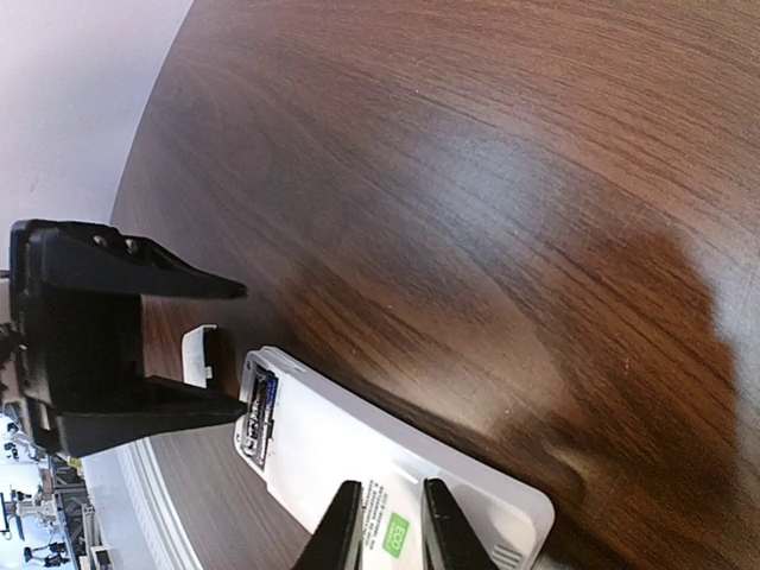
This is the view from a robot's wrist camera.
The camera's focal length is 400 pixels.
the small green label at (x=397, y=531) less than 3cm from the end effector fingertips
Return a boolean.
True

